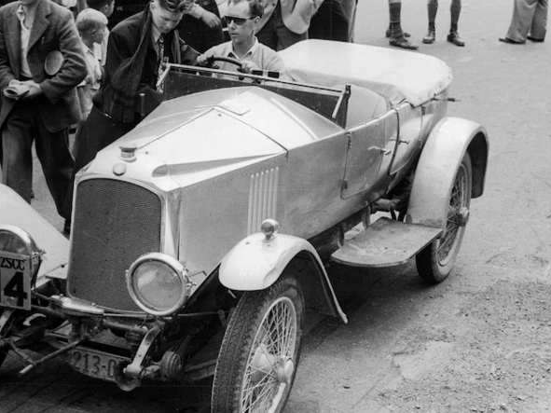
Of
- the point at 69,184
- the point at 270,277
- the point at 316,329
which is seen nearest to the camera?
the point at 270,277

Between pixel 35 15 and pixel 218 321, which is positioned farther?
pixel 35 15

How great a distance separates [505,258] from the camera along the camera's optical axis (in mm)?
6562

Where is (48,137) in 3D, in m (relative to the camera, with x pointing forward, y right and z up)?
(6.43, -1.55, 0.47)

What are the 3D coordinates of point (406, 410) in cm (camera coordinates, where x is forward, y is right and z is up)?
(454, 63, -98)

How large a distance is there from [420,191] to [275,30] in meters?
3.87

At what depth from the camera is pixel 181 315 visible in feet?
13.2

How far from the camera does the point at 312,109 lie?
16.8 ft

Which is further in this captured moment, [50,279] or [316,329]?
[316,329]

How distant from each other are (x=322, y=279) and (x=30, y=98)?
108 inches

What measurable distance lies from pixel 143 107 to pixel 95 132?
0.51 meters

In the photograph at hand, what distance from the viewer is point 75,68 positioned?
6.25 metres

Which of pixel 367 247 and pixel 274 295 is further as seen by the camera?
pixel 367 247

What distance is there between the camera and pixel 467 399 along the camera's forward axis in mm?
4667

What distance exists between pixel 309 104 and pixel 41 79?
6.85 ft

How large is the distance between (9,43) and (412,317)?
10.3ft

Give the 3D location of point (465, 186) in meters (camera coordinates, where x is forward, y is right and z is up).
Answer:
(6.43, 1.30, 0.13)

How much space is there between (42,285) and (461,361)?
2239 mm

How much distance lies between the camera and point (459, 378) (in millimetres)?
4874

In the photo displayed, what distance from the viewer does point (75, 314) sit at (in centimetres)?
407

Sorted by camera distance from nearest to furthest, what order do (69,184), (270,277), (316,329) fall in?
(270,277) → (316,329) → (69,184)

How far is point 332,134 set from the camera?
5.02 meters

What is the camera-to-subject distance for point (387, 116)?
220 inches
